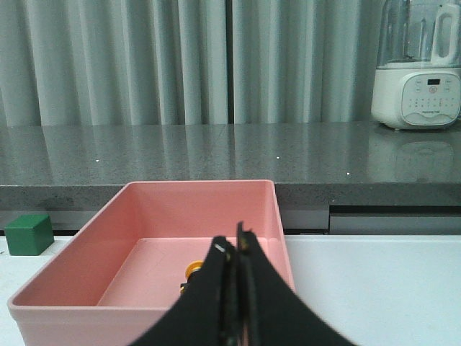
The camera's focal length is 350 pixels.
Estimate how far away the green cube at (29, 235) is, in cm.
59.8
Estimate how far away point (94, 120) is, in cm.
122.3
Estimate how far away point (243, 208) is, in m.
0.582
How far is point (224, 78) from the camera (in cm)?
116.3
